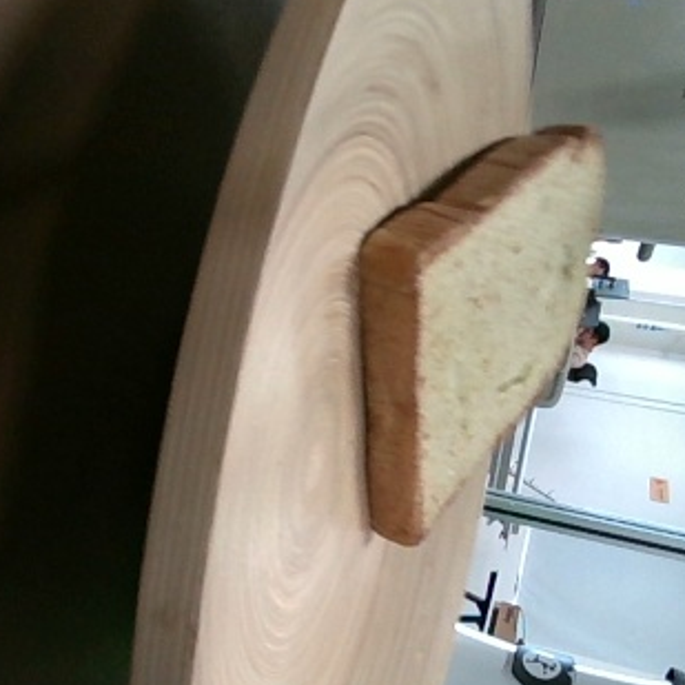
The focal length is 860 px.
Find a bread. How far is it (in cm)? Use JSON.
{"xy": [475, 271], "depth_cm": 21.2}
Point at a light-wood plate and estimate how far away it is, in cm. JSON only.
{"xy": [289, 621], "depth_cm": 21.4}
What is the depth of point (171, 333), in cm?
18.6
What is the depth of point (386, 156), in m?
0.198
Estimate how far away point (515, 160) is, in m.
0.232
